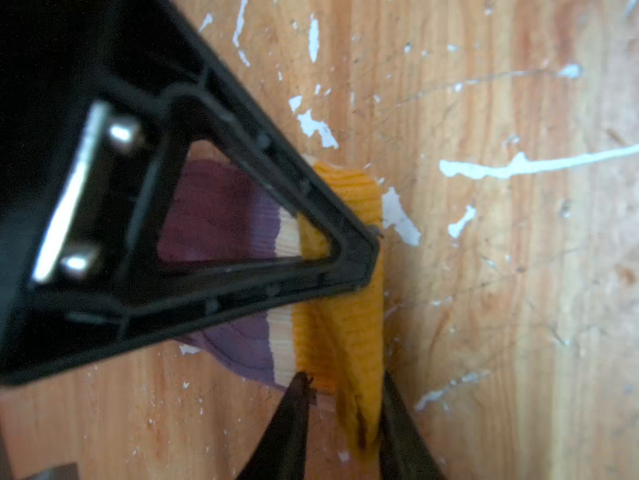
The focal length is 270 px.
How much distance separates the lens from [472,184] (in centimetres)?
7.9

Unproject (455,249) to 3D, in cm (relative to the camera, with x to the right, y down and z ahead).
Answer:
(4.4, 0.3, 8.3)

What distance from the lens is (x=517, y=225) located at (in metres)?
0.073

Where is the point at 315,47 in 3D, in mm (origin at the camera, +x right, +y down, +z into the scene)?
(-1, -71, 105)

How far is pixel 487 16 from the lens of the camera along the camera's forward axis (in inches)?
2.86

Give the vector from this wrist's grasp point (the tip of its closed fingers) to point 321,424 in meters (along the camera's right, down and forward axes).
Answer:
(-0.005, 0.026, 0.024)

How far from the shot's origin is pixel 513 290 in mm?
75

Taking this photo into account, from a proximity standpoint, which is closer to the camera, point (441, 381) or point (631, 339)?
point (631, 339)

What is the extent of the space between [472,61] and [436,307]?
7.2 cm

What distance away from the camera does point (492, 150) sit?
7.5 cm

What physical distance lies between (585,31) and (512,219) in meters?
0.047

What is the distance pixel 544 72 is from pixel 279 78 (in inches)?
3.72

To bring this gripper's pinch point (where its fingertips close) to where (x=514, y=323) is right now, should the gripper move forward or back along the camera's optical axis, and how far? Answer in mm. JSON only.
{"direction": "back", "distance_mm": 19}

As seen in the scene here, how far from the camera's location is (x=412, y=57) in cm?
8.5

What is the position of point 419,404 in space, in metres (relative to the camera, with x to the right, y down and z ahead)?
(0.036, 0.054, 0.094)

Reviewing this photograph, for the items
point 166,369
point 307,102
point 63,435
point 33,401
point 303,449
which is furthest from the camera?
point 33,401

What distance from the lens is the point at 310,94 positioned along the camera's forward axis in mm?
108

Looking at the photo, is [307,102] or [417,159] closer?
[417,159]

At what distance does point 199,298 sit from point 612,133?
10.4cm

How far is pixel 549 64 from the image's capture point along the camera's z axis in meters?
0.066

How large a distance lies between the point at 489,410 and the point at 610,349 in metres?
0.036

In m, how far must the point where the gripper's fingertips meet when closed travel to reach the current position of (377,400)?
0.021

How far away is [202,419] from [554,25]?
0.743 feet

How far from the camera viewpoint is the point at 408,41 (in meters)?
0.085

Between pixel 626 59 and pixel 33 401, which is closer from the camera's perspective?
pixel 626 59

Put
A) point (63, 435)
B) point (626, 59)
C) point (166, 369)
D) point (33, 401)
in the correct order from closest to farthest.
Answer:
point (626, 59), point (166, 369), point (63, 435), point (33, 401)

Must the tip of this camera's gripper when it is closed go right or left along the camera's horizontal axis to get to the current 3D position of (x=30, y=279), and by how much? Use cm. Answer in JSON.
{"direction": "left", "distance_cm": 4.9}
